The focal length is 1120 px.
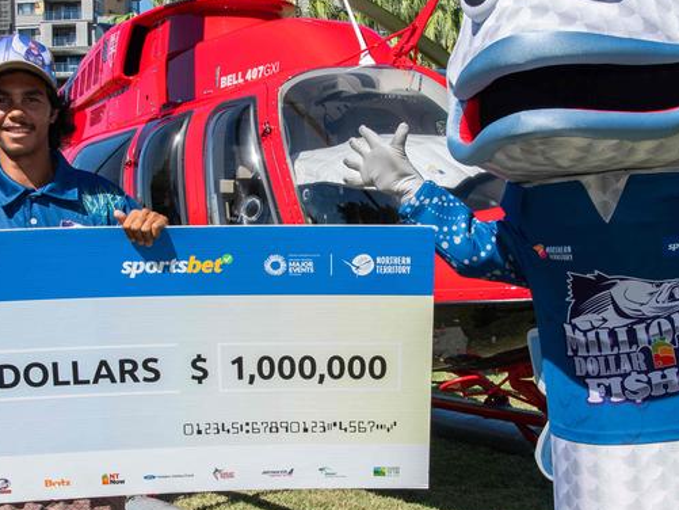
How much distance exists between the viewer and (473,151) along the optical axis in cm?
291

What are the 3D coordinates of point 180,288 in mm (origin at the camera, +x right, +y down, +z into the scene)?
(-451, 95, 3165)

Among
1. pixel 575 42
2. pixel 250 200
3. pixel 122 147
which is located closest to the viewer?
pixel 575 42

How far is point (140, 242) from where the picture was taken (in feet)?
10.1

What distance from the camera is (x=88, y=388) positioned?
315 cm

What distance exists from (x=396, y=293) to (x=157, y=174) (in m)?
3.17

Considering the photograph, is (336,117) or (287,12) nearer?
(336,117)

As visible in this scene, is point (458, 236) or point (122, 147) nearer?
point (458, 236)

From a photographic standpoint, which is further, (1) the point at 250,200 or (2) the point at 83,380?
(1) the point at 250,200

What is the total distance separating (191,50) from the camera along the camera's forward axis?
6542 millimetres

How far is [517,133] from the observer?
274 centimetres

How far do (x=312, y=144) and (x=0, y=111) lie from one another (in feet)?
8.25

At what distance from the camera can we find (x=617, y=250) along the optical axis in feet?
9.85

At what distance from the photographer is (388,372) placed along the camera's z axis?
10.8 ft

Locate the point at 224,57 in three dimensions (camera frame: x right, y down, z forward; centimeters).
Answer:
(-64, -109, 621)

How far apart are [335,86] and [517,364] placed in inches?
72.3

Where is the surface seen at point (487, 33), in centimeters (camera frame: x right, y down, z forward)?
(37, -56, 283)

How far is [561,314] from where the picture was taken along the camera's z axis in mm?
3157

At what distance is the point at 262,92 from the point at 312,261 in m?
2.59

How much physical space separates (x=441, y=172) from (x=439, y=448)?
2953 millimetres

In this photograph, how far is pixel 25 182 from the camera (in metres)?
3.23

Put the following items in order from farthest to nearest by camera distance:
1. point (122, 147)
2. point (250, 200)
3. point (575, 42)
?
1. point (122, 147)
2. point (250, 200)
3. point (575, 42)

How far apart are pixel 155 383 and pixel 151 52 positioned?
4.13 metres
